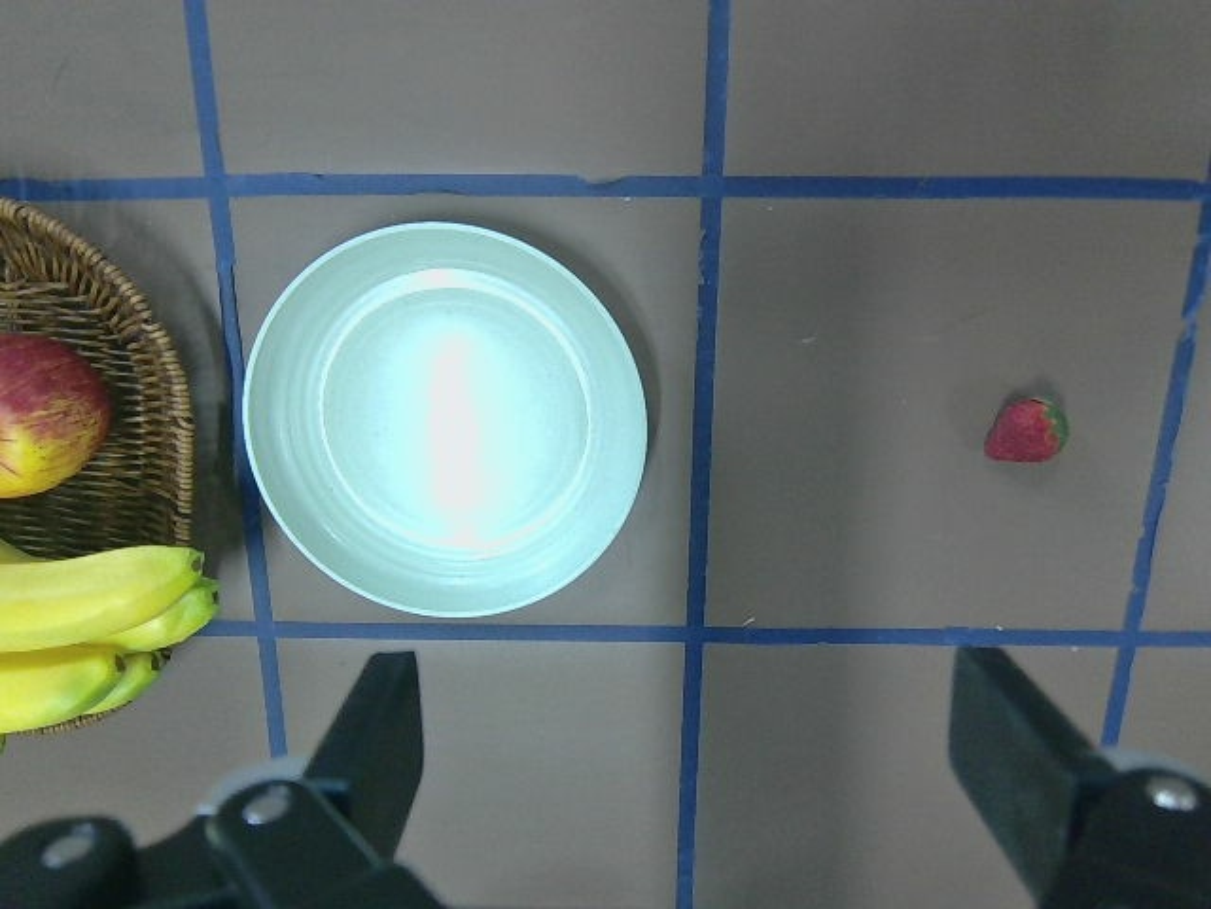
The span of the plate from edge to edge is 197 millimetres.
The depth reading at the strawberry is 429 millimetres.
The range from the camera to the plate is 449 millimetres.
